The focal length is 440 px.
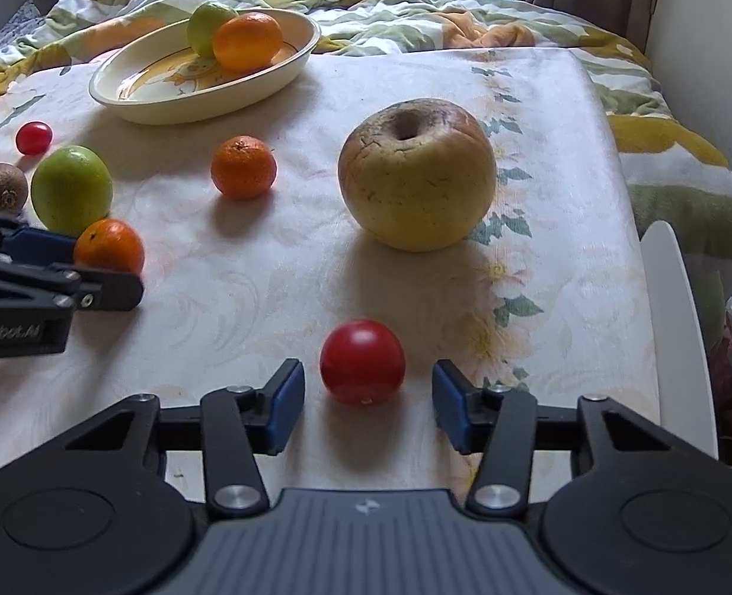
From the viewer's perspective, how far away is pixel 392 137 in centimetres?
17.7

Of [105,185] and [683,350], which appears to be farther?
[105,185]

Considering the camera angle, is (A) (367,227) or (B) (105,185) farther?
(B) (105,185)

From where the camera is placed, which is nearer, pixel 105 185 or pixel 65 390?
pixel 65 390

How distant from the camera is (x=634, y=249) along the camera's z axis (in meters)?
0.190

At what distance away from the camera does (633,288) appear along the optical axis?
0.583 feet

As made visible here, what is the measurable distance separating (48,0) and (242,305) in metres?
1.761

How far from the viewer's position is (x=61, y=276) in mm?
131

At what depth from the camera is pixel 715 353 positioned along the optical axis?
1.633ft

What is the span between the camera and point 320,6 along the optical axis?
3.079 ft

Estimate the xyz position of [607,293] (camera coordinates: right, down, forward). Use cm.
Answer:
(11.0, 0.0, 18.0)

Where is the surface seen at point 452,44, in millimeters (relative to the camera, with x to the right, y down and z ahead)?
(163, -470, 719)

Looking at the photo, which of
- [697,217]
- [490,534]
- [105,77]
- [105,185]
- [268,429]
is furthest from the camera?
[697,217]

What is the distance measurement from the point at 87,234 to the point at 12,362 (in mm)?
78

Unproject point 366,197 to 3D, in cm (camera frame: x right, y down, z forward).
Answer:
(0.0, -4.0, 17.4)

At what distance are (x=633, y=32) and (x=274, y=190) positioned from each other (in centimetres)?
132.4

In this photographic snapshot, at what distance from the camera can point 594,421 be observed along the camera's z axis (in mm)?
78

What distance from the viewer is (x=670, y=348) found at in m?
0.147

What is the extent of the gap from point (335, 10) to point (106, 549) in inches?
45.78

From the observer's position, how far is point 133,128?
0.921 feet

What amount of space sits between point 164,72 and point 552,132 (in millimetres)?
327

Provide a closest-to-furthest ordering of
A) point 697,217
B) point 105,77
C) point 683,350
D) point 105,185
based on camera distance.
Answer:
point 683,350, point 105,185, point 105,77, point 697,217

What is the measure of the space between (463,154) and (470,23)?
0.803 metres
